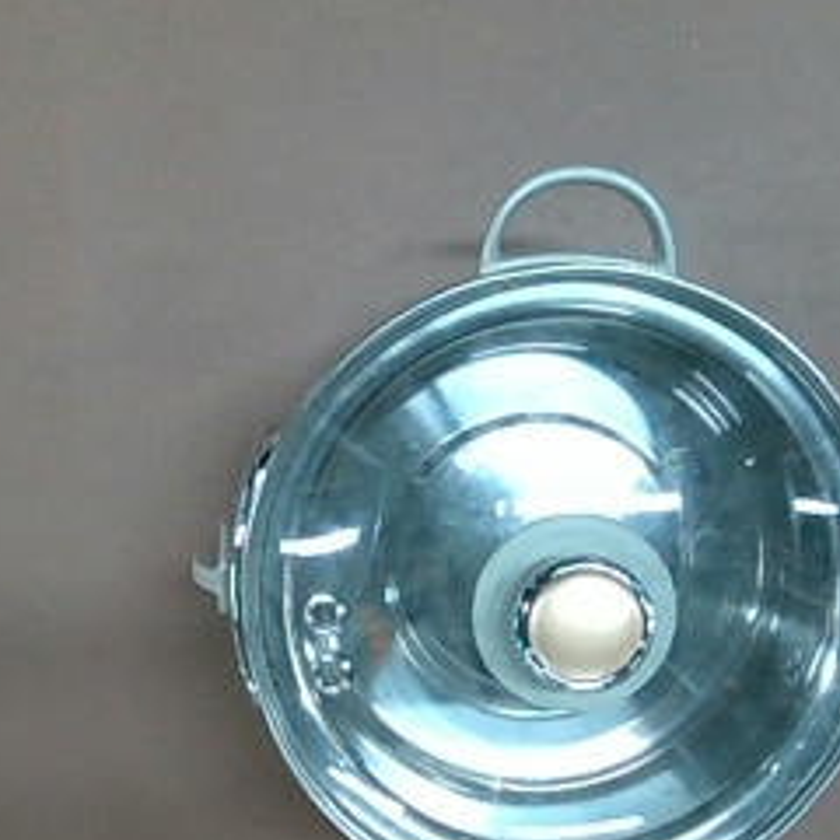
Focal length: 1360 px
Input: Tell me if the lidded pot would slide into a 0.1 meters opening without touching the sides. True or false?
Output: False.
Input: How far off is the lidded pot from whoever took this picture? Give it in meters.
Output: 0.44 meters.
